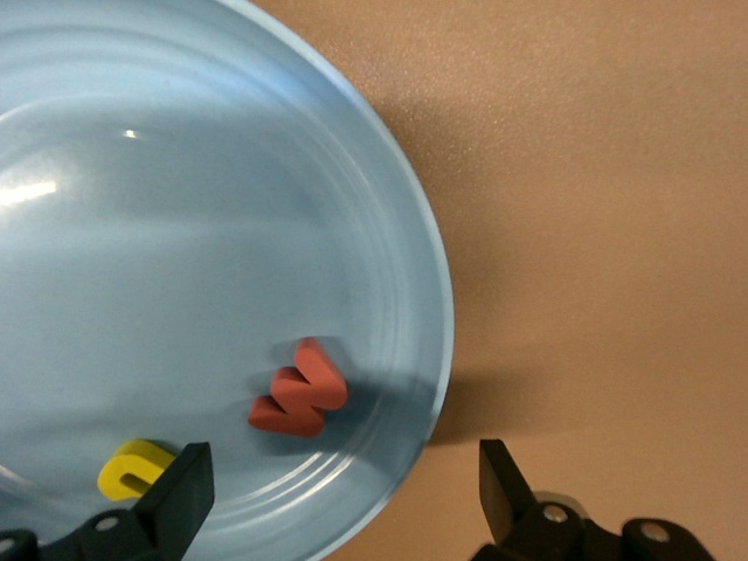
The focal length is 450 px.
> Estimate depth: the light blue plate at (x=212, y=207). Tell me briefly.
The camera is 0.138 m from the light blue plate at (x=212, y=207).
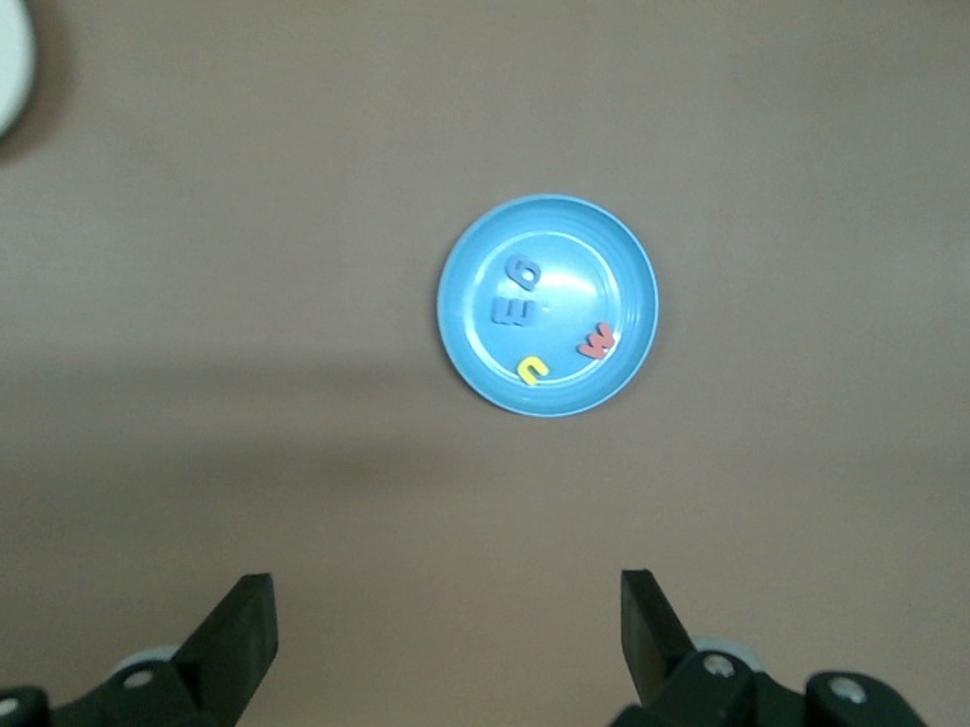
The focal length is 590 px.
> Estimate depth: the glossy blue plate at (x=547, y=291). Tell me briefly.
The camera is 0.540 m from the glossy blue plate at (x=547, y=291).
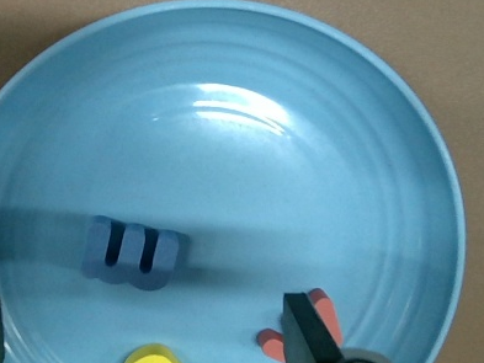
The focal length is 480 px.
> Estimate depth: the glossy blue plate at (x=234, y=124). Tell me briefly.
The camera is 0.191 m from the glossy blue plate at (x=234, y=124).
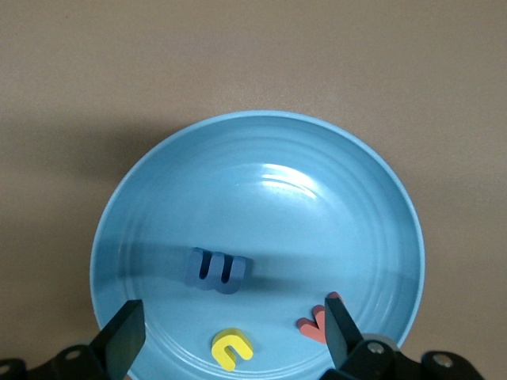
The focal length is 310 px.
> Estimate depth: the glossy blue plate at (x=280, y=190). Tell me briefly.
The camera is 0.196 m from the glossy blue plate at (x=280, y=190).
